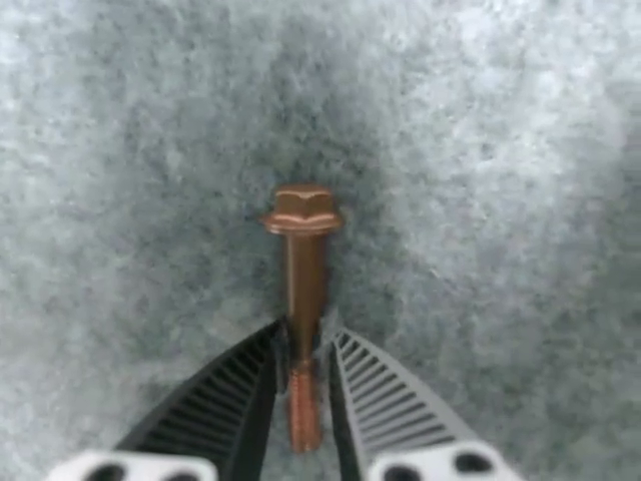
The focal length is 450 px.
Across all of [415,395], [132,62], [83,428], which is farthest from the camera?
[83,428]

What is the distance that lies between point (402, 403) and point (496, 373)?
4.7 centimetres

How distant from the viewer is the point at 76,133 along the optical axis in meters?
0.123

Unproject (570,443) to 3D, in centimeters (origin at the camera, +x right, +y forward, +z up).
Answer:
(6.9, 12.6, -5.7)

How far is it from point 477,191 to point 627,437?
8.1 centimetres

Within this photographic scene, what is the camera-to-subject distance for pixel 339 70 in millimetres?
106

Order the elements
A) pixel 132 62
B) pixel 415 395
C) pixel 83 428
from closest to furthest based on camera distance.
1. pixel 415 395
2. pixel 132 62
3. pixel 83 428

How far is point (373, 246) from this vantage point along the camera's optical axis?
118mm

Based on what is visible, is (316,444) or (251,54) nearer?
(251,54)

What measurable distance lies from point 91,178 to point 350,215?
0.238 ft

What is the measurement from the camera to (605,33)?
0.096 metres

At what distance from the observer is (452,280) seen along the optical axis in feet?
0.386

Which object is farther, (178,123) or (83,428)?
(83,428)

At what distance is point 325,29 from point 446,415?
0.284 feet

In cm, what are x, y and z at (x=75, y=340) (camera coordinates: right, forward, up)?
(-7.8, 14.3, -3.2)

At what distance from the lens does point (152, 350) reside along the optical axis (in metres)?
0.140

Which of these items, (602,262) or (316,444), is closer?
(602,262)

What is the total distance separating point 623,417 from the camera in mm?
121

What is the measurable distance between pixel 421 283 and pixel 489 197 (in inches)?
1.09

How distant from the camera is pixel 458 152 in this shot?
10.8 cm

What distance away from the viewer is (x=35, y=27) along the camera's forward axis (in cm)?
11.6

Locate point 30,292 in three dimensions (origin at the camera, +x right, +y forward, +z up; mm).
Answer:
(-90, 141, -16)

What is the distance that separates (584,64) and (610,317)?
62mm
